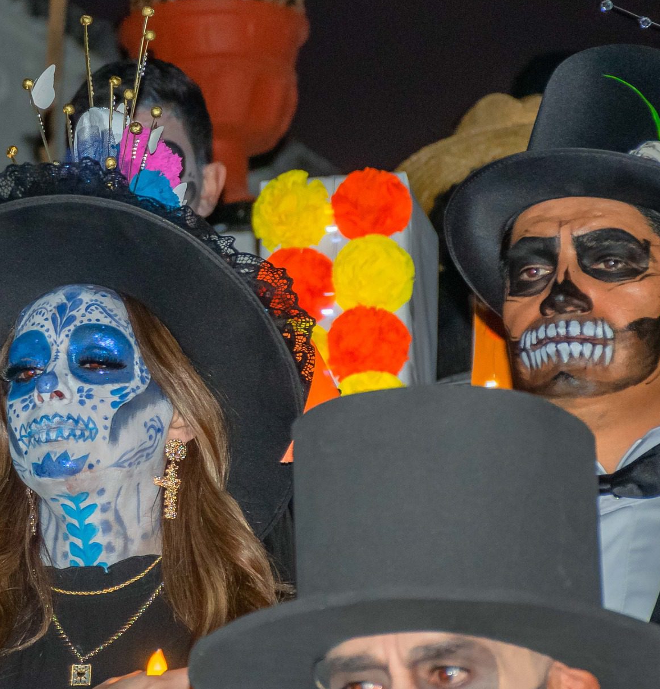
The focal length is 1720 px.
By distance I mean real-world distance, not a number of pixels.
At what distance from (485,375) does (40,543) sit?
1.19 metres

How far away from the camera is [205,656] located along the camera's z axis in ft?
7.98

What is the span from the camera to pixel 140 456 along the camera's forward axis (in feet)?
11.2

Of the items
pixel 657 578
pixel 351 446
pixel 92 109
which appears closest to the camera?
pixel 351 446

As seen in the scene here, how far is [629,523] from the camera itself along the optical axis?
126 inches

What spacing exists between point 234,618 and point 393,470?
1.12m

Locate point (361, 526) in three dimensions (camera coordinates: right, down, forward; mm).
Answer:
(43, 247, 2341)

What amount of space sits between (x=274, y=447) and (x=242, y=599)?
387 mm

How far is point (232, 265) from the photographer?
3.50 metres

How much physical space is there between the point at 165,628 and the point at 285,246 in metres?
1.27

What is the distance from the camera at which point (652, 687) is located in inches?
94.0

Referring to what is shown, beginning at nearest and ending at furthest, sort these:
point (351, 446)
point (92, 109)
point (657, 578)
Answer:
1. point (351, 446)
2. point (657, 578)
3. point (92, 109)

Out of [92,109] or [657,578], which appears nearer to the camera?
[657,578]

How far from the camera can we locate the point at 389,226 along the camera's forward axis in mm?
4272

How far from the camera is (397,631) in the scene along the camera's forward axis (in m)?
2.34

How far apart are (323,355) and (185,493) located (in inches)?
28.0

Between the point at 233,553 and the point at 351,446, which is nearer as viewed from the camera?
the point at 351,446

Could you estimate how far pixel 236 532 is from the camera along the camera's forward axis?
3.48 meters

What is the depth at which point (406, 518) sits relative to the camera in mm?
2319

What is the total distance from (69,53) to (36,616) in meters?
4.92

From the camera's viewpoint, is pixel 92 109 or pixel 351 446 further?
pixel 92 109

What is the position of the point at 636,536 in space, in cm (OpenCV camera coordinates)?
(56, 35, 317)

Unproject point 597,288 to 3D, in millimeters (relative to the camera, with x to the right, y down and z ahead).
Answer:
(520, -108, 3355)
